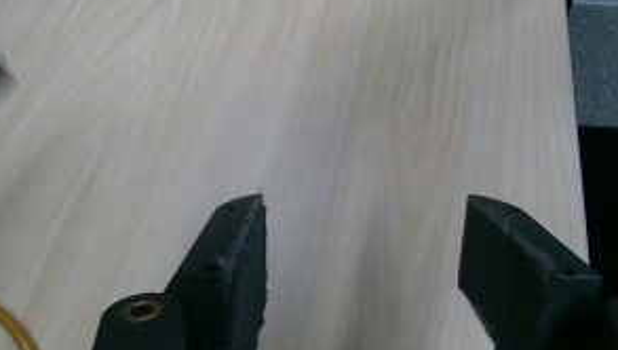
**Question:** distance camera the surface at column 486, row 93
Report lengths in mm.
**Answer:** About 225 millimeters.

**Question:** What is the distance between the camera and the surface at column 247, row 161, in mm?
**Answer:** About 220 millimeters.

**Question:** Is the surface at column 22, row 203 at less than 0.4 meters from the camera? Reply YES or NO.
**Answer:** YES.

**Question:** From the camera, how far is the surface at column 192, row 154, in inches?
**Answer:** About 8.9 inches.

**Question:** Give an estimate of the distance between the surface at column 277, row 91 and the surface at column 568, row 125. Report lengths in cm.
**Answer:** About 14.2 centimeters.

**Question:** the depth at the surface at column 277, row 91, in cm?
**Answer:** About 24.2 centimeters.

